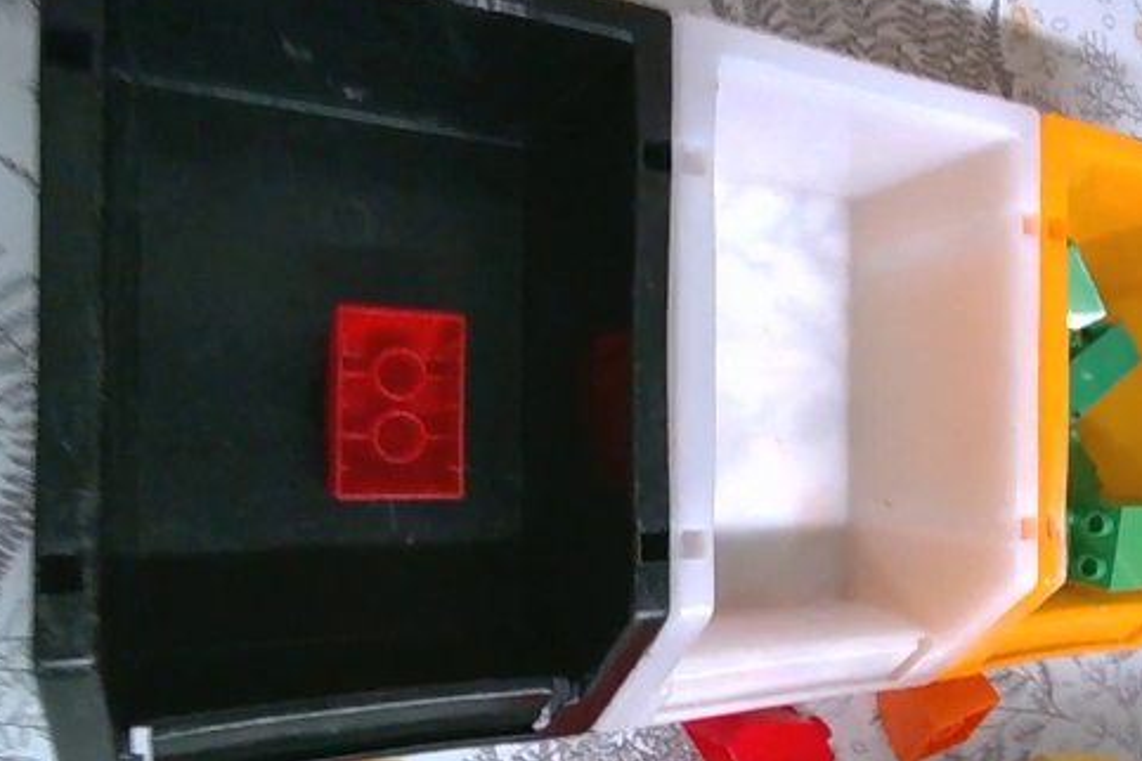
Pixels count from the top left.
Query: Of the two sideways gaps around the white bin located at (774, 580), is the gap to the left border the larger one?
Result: Yes.
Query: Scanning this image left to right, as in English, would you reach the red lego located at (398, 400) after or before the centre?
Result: Before.
